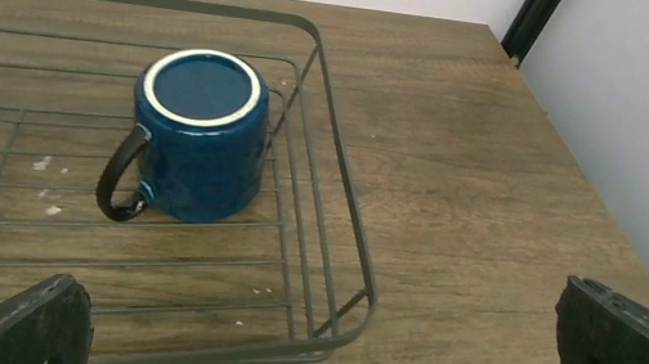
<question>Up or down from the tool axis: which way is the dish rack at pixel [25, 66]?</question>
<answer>In the end effector's frame, the vertical direction toward the dish rack at pixel [25, 66] is down.</answer>
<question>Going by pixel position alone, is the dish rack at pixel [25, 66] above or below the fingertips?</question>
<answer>In the photo, the dish rack at pixel [25, 66] is above the fingertips.</answer>
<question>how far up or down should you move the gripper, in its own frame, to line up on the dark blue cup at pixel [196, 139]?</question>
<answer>In gripper coordinates, the vertical correction needed to align with the dark blue cup at pixel [196, 139] is 5.8 cm down.</answer>
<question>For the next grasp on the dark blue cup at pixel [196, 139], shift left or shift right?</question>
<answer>Left, that's it.</answer>
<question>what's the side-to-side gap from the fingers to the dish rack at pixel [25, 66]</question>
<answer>26.1 cm to the left to line up with the dish rack at pixel [25, 66].</answer>
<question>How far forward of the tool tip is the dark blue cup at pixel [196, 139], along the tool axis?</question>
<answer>The dark blue cup at pixel [196, 139] is 18.7 cm ahead.</answer>
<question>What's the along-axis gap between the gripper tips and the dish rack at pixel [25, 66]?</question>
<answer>Around 34.4 cm to go.</answer>
